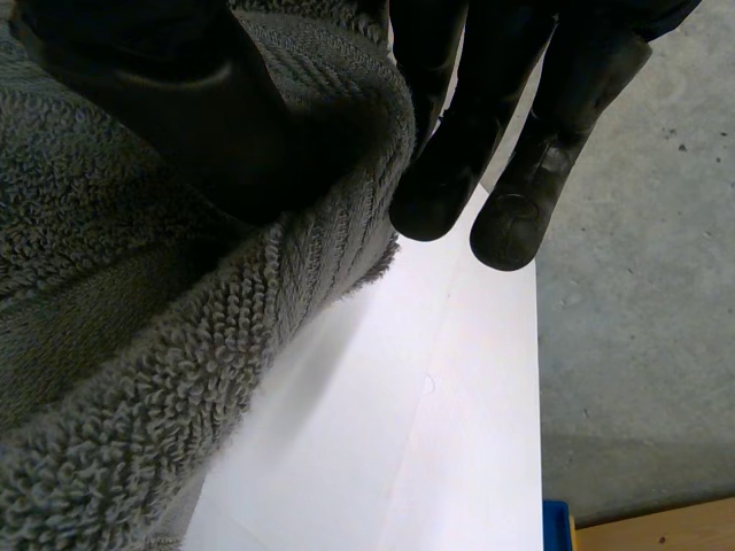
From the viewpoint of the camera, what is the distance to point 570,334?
701 millimetres

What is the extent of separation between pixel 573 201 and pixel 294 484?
0.551 m

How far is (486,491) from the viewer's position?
0.284 m

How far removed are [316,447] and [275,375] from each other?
0.036 metres

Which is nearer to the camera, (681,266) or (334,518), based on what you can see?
(334,518)

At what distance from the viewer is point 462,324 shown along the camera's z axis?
1.172ft

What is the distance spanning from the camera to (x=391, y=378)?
26.0 centimetres

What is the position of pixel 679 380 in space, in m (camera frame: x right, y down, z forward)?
(0.482, 0.166, 0.683)

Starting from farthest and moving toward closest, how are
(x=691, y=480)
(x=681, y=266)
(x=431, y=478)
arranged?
(x=691, y=480), (x=681, y=266), (x=431, y=478)

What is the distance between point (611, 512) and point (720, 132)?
72.1cm

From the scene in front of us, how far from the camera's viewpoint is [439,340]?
0.319 metres

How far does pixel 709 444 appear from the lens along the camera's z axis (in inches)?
28.42

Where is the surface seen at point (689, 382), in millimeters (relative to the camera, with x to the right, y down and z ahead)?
(494, 169, 679)

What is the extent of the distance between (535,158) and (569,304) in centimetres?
62.2

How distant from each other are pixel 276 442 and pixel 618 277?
23.63 inches

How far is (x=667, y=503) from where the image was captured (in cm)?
81.0

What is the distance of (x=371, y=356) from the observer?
256mm

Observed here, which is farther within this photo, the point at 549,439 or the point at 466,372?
the point at 549,439

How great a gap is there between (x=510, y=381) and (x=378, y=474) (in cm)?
20.0

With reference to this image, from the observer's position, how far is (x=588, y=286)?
25.74 inches

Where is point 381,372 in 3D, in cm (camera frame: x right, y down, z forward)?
(1.0, 5.7, 25.6)

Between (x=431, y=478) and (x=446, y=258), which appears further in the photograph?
(x=446, y=258)

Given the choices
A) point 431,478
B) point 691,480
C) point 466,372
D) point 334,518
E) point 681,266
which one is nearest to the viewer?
point 334,518
